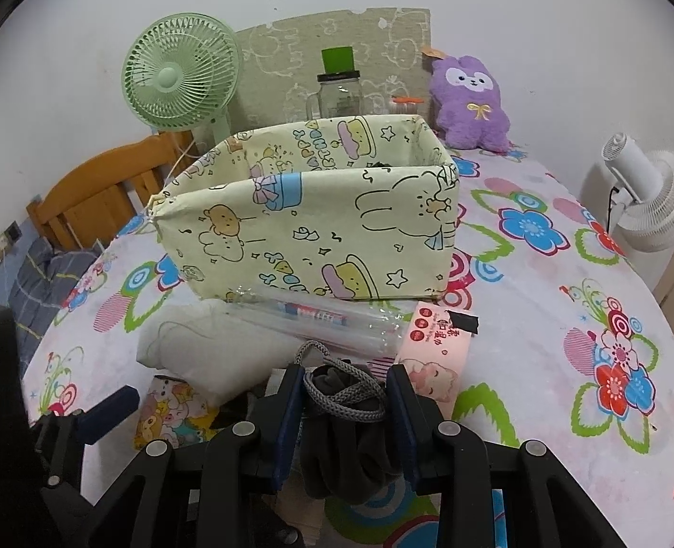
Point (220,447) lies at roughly 0.064m from the camera.
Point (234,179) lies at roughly 0.270m from the camera.
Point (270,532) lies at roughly 0.065m from the camera.
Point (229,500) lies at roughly 0.046m from the camera.
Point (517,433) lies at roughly 0.118m from the camera.
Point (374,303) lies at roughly 0.200m from the camera.
